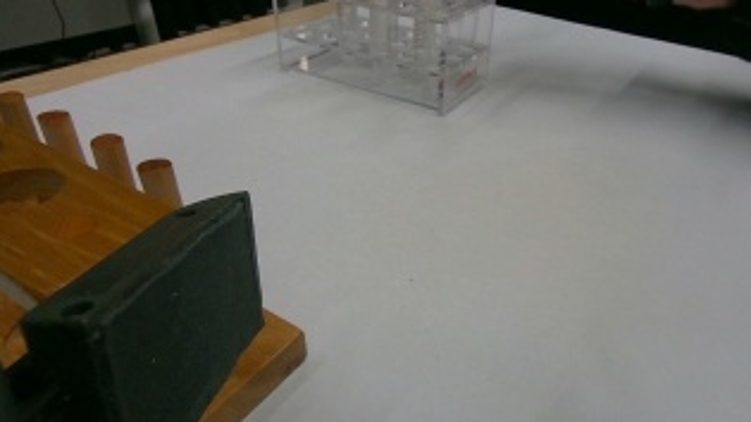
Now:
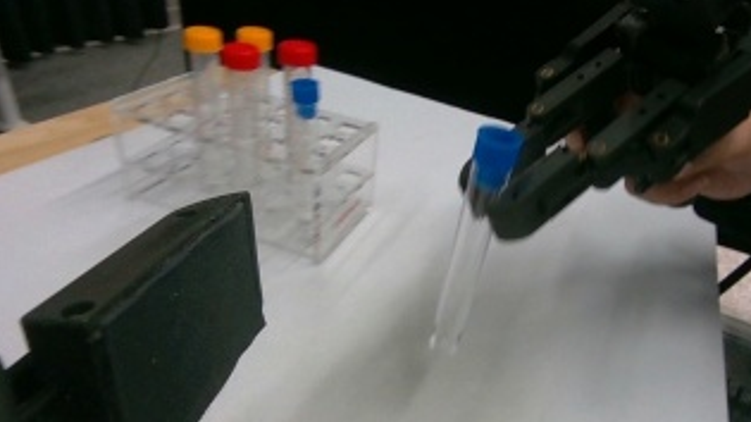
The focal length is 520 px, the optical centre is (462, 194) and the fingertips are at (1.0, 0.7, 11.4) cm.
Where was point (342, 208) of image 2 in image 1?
[462, 71]
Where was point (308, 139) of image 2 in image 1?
out of view
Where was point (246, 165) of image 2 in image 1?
[382, 25]
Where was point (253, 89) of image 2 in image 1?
out of view
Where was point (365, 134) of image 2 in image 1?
[483, 3]
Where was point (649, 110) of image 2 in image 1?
out of view
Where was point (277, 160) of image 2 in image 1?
[409, 17]
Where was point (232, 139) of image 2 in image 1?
[370, 0]
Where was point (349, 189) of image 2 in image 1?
[469, 54]
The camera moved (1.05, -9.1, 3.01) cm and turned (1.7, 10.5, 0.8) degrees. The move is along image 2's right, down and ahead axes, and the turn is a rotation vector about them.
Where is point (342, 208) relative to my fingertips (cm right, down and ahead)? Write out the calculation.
Same point in image 1: (462, 71)
Lens distortion: small
Without the rotation = (462, 71) rotated by (-1.7, -10.5, -0.8) degrees = (364, 86)
Shift in y = 86 - 208 = -122 px
Pixels from centre = 86 - 194 = -108 px
Depth = (focal length * move down - pixels from centre * move ahead) / shift = (520 * (-9.1) - (-108) * 3.01) / (-122) = (-4732 - (-325.08)) / (-122) = -4406.92 / (-122) = 36.1 cm
Right of the camera = (x - centre x) * depth / focal length = (342 - 462) * 36.1 / 520 = -8.3 cm
Down from the camera = (y - centre y) * depth / focal length = (208 - 194) * 36.1 / 520 = 1.0 cm
From the fingertips = (right, down, depth) - fingertips = (-8.3, 1.0, 36.1) - (1.0, 0.7, 11.4) = (-9.3, 0.3, 24.7) cm
Between the fingers? no
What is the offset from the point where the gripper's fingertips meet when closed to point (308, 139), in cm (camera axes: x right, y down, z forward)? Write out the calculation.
Same point in image 1: out of view, so can't triangulate
Depth ~ 31.6 cm
Right of the camera = (x - centre x) * depth / focal length = (308 - 462) * 31.6 / 520 = -9.4 cm
Down from the camera = (y - centre y) * depth / focal length = (139 - 194) * 31.6 / 520 = -3.3 cm
From the fingertips = (right, down, depth) - fingertips = (-9.4, -3.3, 31.6) - (1.0, 0.7, 11.4) = (-10.4, -4.0, 20.2) cm
Between the fingers? no
